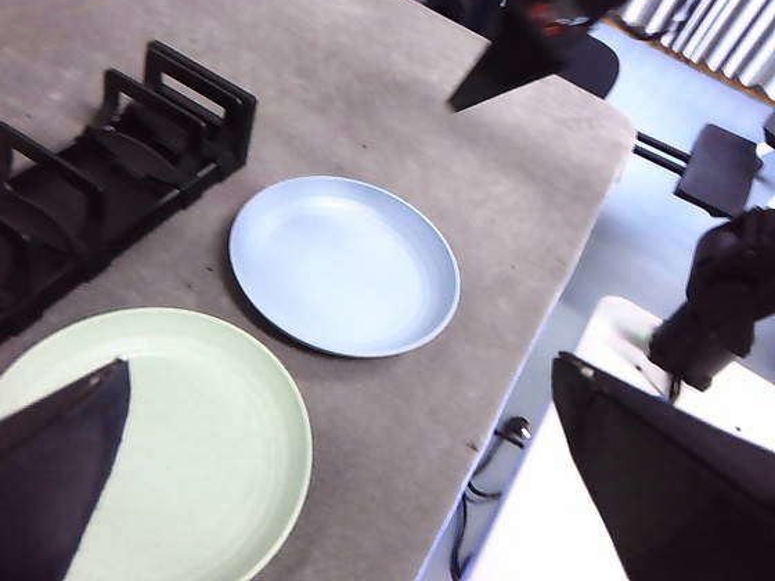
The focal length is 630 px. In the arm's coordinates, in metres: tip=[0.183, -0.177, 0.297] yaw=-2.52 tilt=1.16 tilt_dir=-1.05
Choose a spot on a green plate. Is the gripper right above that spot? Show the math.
Green plate: pixel (165, 436)
Going straight down, the gripper lands: below the picture
Error right in the picture: about -0.059 m
Error up in the picture: about 0.133 m
Picture right, in the arm's axes = (cos(yaw), sin(yaw)) = (cos(-2.52), sin(-2.52)) = (-0.813, -0.582)
Picture up, in the arm's axes = (-sin(yaw), cos(yaw)) = (0.582, -0.813)
Move = error right * picture right + error up * picture up = -0.059 * (-0.813, -0.582) + 0.133 * (0.582, -0.813) = (0.125, -0.074) m
Goal = tip + move = (0.183, -0.177) + (0.125, -0.074) = (0.308, -0.251) m
Distance to move = sqrt(0.125^2 + (-0.074)^2) = 0.145 m
Lined up (within 0.02 m)? 0.145 >= 0.02, so no
